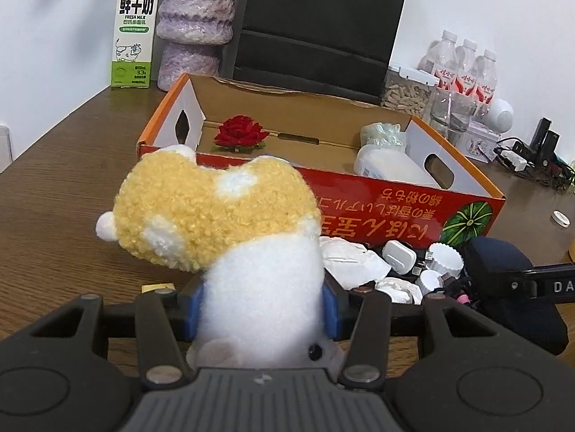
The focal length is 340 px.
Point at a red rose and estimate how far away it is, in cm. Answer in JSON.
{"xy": [240, 130], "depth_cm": 37.9}
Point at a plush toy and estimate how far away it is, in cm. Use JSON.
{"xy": [245, 225], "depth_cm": 13.5}
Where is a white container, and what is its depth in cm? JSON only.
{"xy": [137, 2], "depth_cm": 47.9}
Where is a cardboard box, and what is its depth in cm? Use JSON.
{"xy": [313, 130], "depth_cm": 46.2}
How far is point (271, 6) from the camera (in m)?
0.485
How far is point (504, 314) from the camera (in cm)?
17.4
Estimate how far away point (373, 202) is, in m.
0.252
